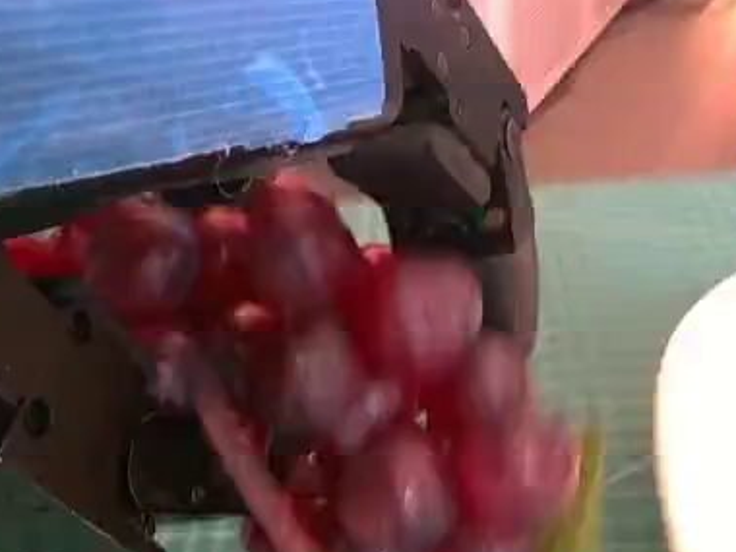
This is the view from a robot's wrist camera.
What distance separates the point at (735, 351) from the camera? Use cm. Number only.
23.9
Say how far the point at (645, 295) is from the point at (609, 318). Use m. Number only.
0.023
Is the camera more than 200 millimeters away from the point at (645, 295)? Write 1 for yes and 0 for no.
1
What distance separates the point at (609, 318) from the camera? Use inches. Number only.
12.8
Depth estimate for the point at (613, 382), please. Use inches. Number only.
11.6
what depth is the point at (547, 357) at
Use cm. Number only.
31.1
